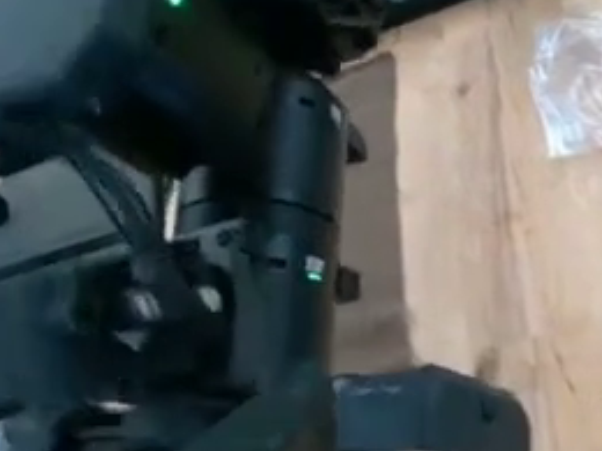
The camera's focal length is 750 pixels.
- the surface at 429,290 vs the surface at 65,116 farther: The surface at 429,290
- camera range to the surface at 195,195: 23 cm
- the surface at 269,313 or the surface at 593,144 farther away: The surface at 593,144
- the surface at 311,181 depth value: 24 cm
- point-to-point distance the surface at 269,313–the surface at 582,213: 30 cm
